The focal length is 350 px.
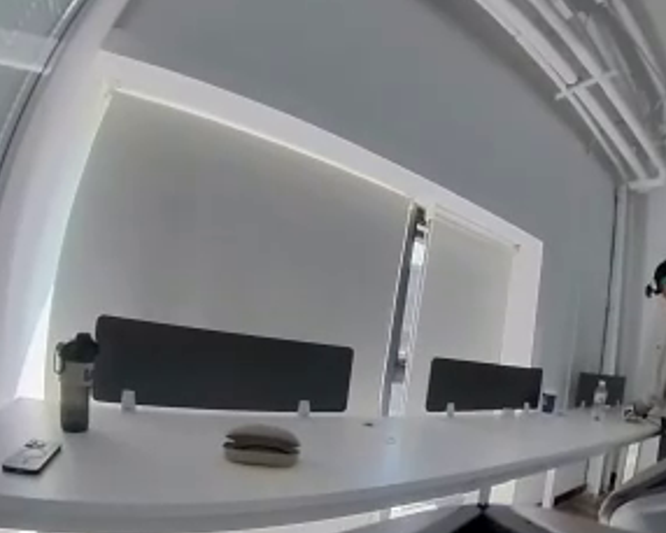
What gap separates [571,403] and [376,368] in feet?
4.878

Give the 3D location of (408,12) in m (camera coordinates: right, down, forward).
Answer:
(0.278, -1.326, 1.692)

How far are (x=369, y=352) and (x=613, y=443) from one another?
1.162 m

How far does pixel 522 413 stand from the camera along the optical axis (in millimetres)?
1541

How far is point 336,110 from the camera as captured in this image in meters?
1.455

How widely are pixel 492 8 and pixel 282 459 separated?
7.351 feet

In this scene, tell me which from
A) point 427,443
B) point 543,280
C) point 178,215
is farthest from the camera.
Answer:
point 543,280

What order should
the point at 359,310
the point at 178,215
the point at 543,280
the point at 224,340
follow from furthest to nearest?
the point at 543,280 → the point at 359,310 → the point at 178,215 → the point at 224,340

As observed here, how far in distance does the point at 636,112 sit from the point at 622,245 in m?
1.144

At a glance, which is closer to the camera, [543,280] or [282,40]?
[282,40]

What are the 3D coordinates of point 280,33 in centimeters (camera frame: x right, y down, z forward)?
(-26.2, -91.0, 139.3)

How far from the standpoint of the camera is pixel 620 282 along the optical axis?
7.420 feet

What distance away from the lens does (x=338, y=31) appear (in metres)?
1.507

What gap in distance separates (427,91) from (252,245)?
3.590 feet

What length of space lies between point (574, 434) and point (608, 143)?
8.001 ft

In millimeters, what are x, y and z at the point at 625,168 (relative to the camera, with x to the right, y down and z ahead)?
(2457, -1027, 2408)

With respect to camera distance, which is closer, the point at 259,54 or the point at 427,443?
the point at 427,443

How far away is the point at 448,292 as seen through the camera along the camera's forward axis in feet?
5.890

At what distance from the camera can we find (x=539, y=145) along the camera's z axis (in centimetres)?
204.8

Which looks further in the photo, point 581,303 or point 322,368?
point 581,303

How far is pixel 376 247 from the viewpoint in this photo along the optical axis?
1633mm

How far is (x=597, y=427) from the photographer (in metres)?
1.233

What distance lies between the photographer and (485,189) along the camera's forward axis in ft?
5.783
